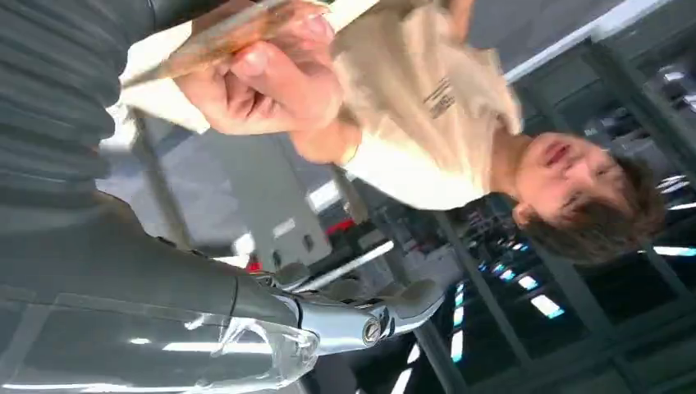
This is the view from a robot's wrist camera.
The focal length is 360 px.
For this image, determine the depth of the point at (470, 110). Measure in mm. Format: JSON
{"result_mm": 652}

